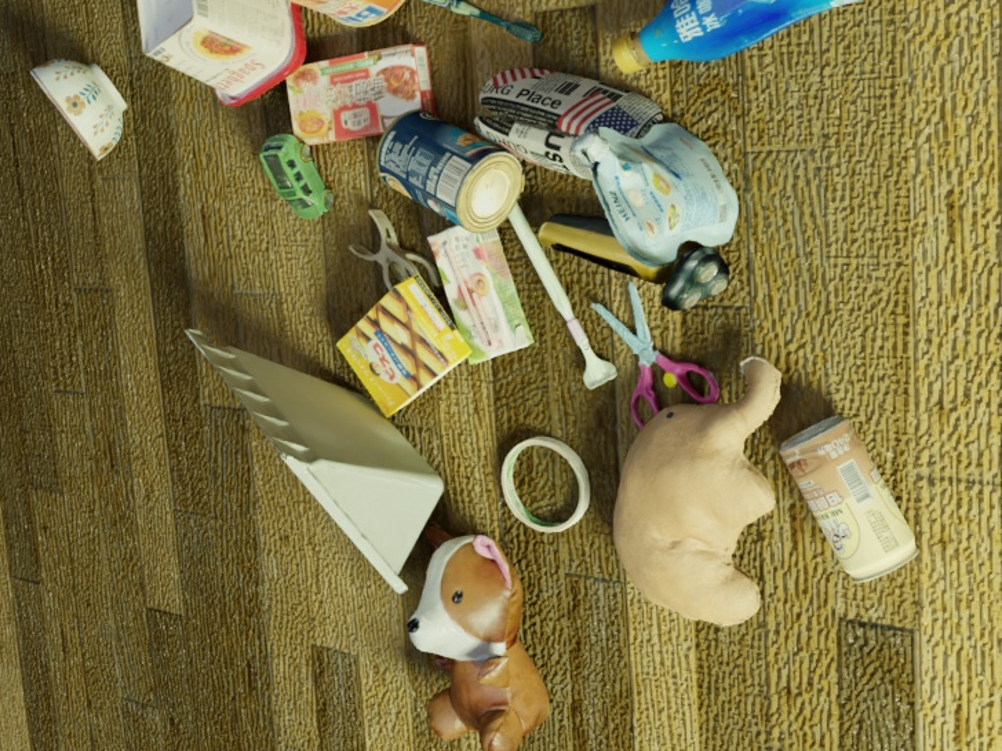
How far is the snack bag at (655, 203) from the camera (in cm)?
93.2
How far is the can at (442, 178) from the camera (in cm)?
108.7
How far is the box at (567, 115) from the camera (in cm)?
104.3
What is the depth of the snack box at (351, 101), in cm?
117.1
